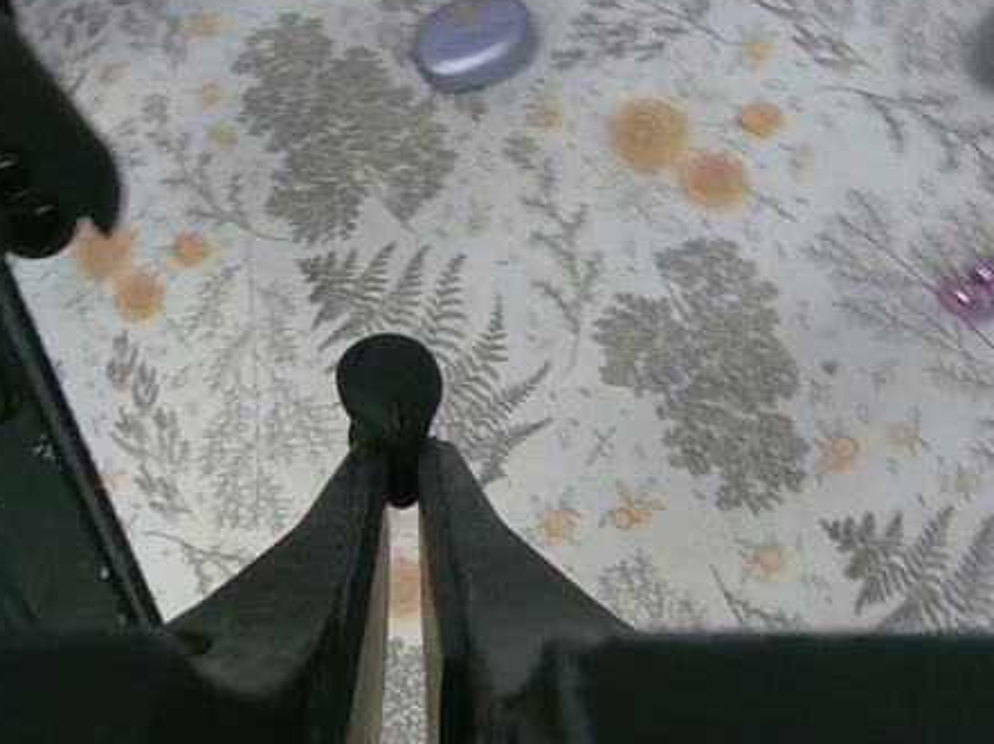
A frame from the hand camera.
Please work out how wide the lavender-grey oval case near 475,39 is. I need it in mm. Approximately 64 mm.
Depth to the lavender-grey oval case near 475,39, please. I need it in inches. 19.7 in, roughly.
